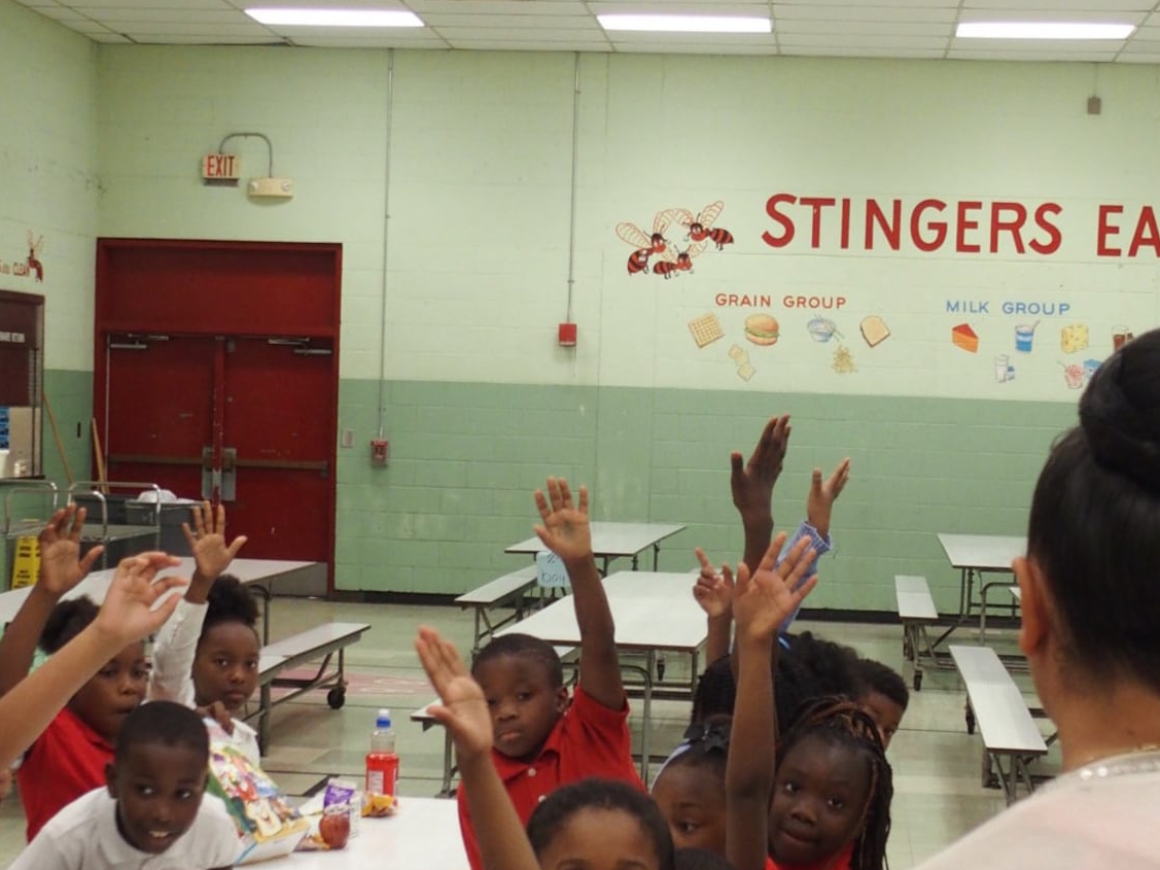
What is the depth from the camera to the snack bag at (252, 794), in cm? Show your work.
Edge pixels: (215, 739), (264, 861)
Physical size parallel to the image plane ≈ 24.6 cm
Size in the image = √((264 − 215)² + (861 − 739)²) = 131 px
Focal length ≈ 1840 px
Depth = focal length × physical size ÷ size in the image = 1840 × 24.6 ÷ 131 = 345.5 cm
